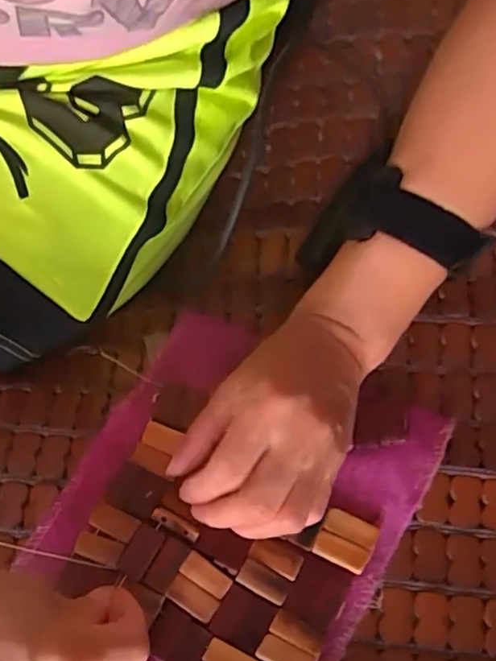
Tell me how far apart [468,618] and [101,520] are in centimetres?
20.1

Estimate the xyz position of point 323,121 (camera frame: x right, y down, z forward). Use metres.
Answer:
(0.049, -0.140, 0.484)

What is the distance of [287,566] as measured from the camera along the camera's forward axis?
0.964 feet

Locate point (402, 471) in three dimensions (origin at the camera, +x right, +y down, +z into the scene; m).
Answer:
(0.084, 0.082, 0.327)

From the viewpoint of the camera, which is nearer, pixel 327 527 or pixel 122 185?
pixel 327 527

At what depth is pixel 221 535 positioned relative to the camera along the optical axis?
299mm

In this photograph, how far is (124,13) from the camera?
28.0 centimetres

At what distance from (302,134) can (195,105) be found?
0.134 metres

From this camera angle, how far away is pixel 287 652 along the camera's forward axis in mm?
271

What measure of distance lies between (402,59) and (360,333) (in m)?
0.253

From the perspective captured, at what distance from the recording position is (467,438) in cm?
35.1

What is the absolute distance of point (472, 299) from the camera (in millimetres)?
397

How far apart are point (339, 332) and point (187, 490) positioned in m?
0.116

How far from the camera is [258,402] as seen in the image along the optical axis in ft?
0.909

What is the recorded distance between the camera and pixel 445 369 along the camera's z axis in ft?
1.226

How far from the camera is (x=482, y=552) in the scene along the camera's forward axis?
12.35 inches

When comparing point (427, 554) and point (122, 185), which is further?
point (122, 185)

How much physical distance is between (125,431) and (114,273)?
101 mm

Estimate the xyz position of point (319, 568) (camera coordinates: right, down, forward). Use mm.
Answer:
(39, 129, 298)

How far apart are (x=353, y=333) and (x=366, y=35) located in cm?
27.3
